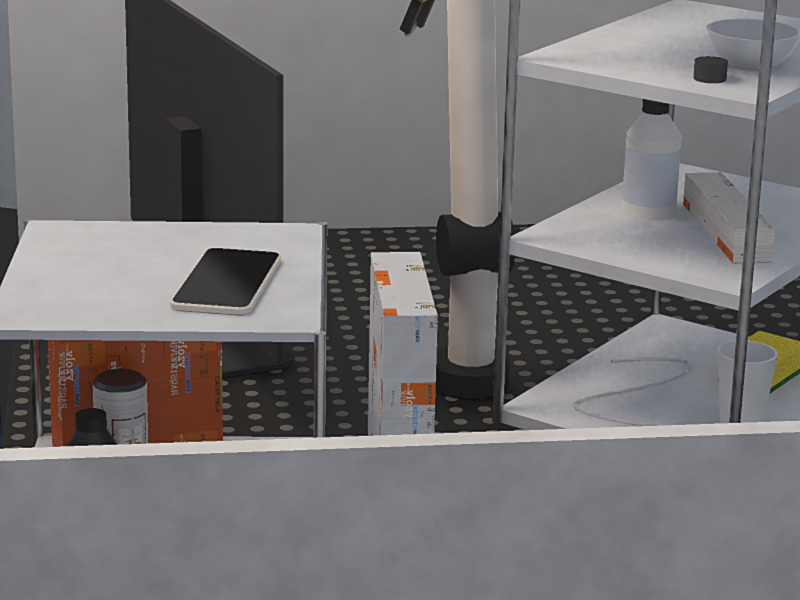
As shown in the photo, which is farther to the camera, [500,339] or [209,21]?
[209,21]

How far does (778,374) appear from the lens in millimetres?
2374

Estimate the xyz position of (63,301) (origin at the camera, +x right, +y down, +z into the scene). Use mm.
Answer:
(-314, 1, 1935)

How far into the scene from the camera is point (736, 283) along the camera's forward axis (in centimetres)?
213.0

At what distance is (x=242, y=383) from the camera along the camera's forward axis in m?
2.404

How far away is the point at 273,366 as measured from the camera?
2437 mm

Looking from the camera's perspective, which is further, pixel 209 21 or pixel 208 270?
pixel 209 21

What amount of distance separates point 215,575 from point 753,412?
0.902m

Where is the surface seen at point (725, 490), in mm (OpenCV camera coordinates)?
(243, 143, 1550)

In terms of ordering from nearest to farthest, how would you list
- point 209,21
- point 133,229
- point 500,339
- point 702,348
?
point 133,229, point 500,339, point 702,348, point 209,21

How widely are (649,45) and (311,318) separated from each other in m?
0.564

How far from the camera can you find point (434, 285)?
272.0cm

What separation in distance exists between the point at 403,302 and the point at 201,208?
1.797 feet

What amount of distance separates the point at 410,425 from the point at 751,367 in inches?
18.23

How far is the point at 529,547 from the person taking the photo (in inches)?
60.87

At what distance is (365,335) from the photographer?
100.44 inches

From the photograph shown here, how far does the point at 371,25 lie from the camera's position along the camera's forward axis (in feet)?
9.275
